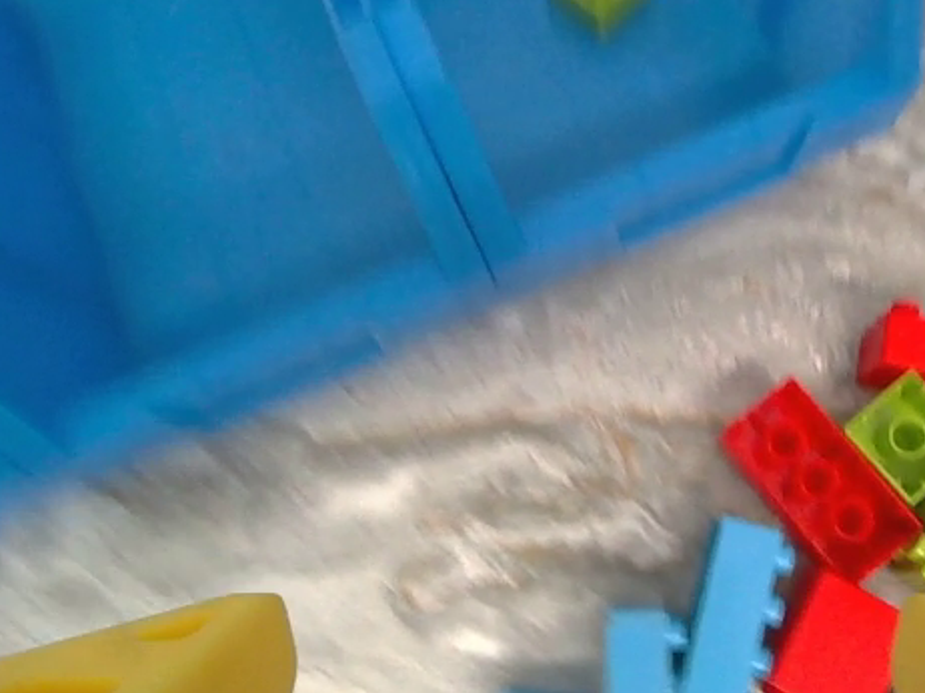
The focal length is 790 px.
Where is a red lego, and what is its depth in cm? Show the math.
Position in the image: (847, 519)
Edges: (755, 407), (886, 564)
Apparent size = sqrt((886 - 755)**2 + (564 - 407)**2) = 204 px
Real size ~ 6.4 cm
Distance = focal length * real size / apparent size = 790 * 6.4 / 204 = 24.8 cm
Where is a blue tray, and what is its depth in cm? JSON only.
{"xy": [265, 115], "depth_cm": 32.0}
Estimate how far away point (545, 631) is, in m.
0.270
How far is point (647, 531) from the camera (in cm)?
27.7
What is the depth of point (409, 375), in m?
0.295
